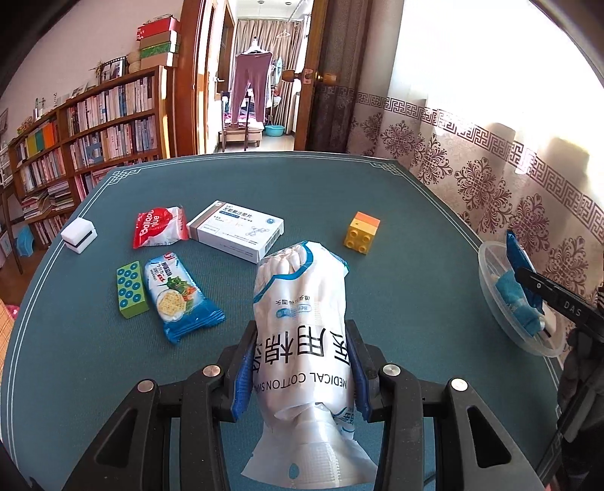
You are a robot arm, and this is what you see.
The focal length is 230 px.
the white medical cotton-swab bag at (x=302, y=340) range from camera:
0.088 m
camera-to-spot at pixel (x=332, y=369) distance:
0.082 m
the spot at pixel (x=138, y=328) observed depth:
0.170 m
